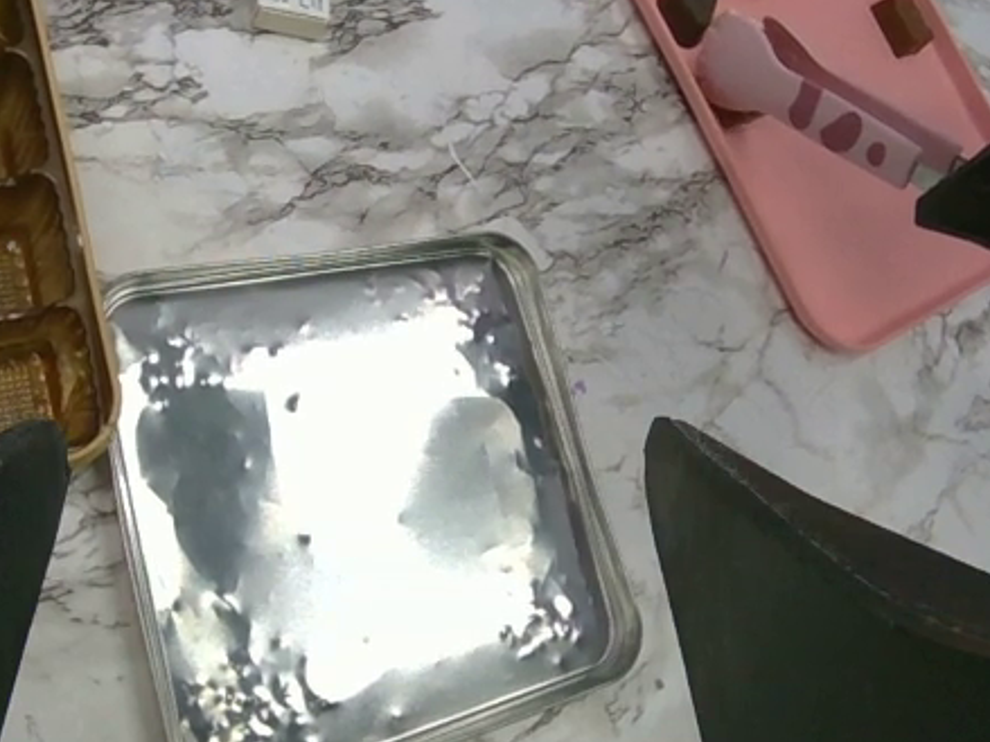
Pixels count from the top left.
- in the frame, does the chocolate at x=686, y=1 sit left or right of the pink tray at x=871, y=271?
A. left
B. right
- A
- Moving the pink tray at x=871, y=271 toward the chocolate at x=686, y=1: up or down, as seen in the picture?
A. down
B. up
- B
